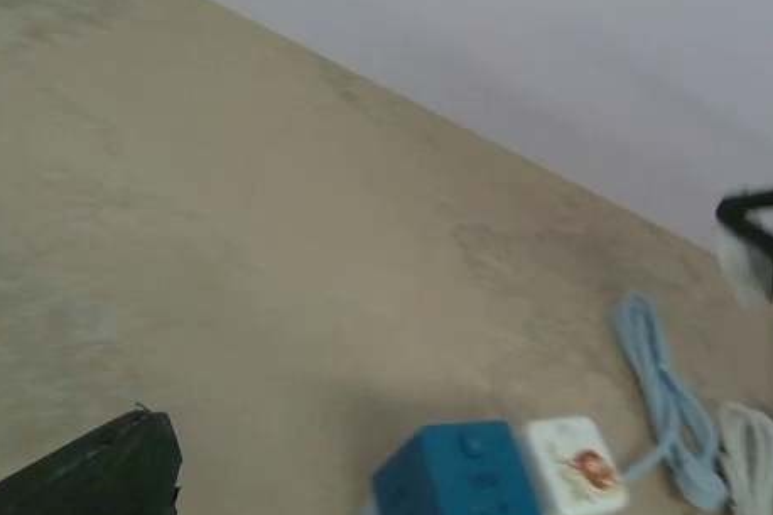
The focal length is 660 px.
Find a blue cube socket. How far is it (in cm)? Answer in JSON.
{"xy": [454, 497], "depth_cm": 31.4}
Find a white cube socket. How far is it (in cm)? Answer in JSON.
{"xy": [581, 492], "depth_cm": 35.6}
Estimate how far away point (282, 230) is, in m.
0.486
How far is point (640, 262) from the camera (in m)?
0.735
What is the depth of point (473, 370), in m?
0.493
